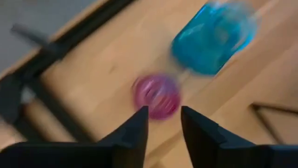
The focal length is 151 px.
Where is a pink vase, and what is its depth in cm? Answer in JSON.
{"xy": [156, 95], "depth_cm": 25.5}
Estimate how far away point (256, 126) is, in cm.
28.0
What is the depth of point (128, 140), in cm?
5.9
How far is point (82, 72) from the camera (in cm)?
25.4
